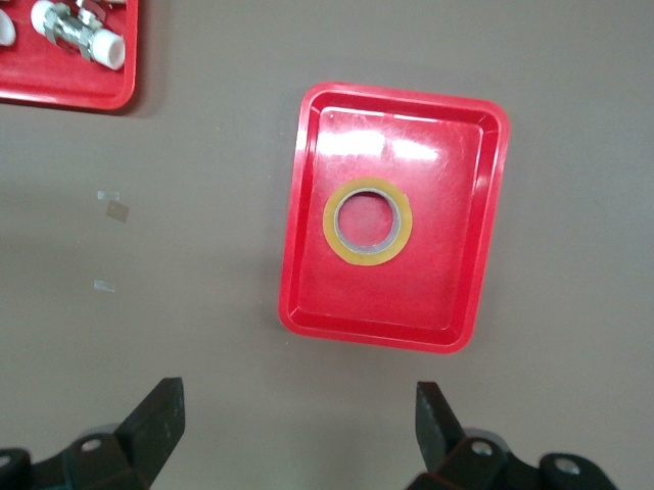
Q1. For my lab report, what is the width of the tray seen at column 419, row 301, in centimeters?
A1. 26.4

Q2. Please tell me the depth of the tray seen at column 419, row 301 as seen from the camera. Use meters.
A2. 0.553

